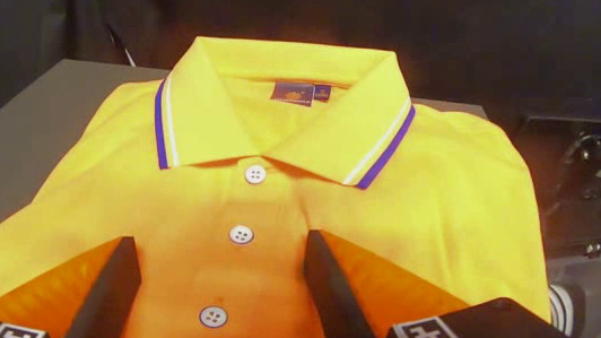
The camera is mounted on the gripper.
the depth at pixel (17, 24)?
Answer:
639 millimeters
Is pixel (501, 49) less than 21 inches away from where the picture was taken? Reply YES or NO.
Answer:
NO
